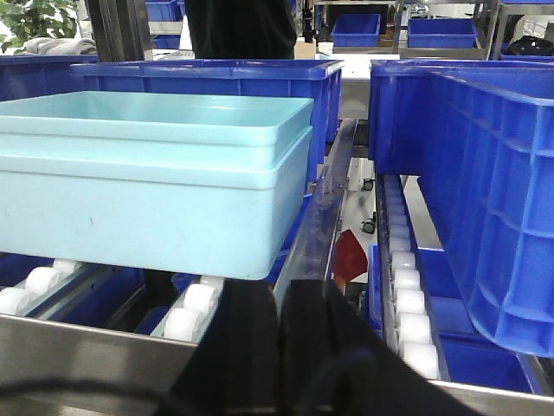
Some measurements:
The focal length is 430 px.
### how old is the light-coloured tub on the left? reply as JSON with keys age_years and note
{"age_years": null, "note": "can't tell age from a photo"}

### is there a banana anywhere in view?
No, there's no banana in view.

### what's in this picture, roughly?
A pale teal tub and several blue bins around metal racks with rows of white rollers, with dark gripper fingers at the bottom.

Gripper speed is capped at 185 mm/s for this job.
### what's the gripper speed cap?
185 mm/s

### At what distance from the camera does the pale teal tub near (x=156, y=178) appear?
about 33.4 cm

